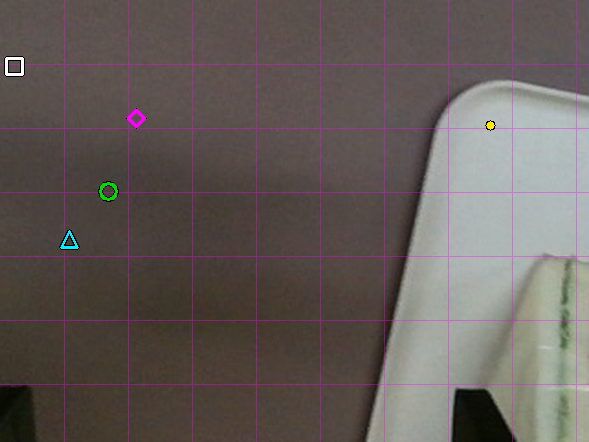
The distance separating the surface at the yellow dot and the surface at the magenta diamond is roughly 18.7 centimetres.
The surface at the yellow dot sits 36.0 centimetres from the camera.
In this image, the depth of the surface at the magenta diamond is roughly 38.4 centimetres.
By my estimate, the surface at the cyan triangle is 39.6 centimetres from the camera.
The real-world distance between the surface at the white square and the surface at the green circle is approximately 8.7 centimetres.
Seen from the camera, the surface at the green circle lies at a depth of 39.0 centimetres.
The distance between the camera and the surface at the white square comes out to 38.8 centimetres.
